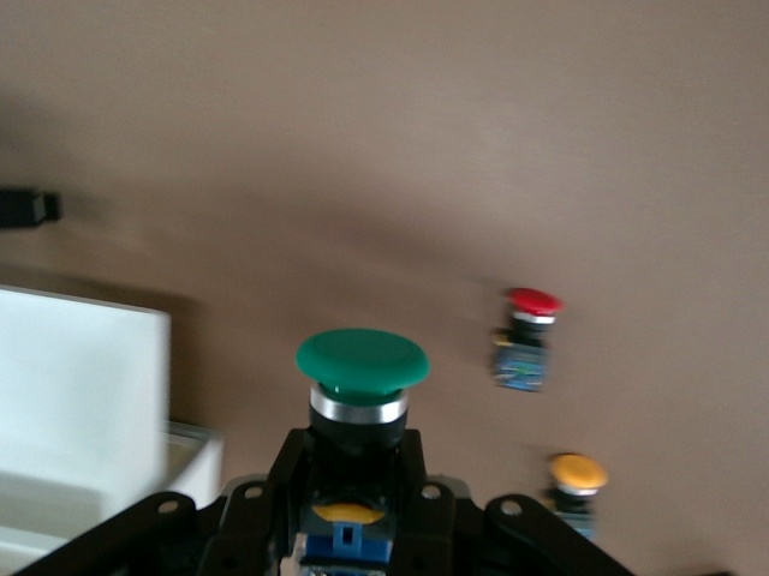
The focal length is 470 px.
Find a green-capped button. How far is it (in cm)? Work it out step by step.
Pixel: (362, 366)
Opposite edges: (299, 367), (428, 367)
Size in pixels = 428 − 299 = 129 px
True size ≈ 3.9 cm
Depth = focal length × true size / size in pixels = 470 × 3.9 / 129 = 14.2 cm
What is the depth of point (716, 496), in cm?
41.6
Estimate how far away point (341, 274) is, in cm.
39.7
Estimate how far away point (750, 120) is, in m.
0.340
